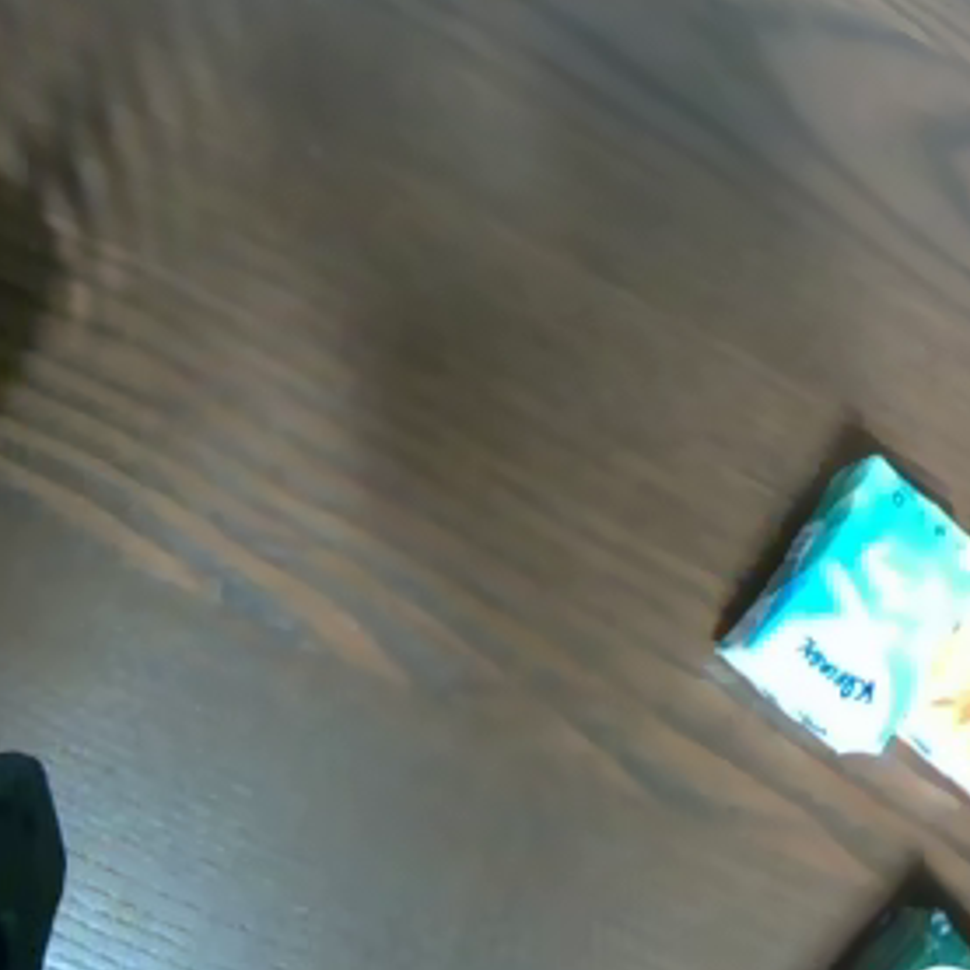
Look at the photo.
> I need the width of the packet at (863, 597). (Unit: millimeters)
Best guess: 48 millimeters.
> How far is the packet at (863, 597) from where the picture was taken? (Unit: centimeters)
Around 33.2 centimeters.
